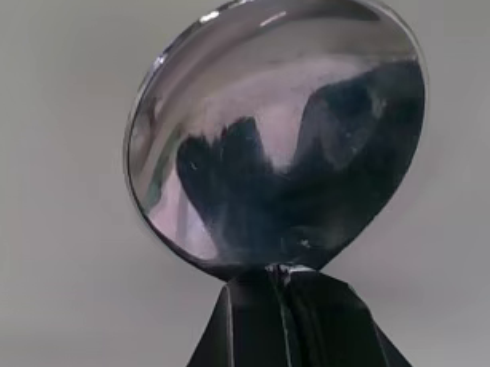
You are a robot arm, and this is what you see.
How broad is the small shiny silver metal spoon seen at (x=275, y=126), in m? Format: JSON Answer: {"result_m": 0.047}
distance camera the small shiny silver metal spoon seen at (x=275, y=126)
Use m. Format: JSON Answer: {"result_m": 0.089}
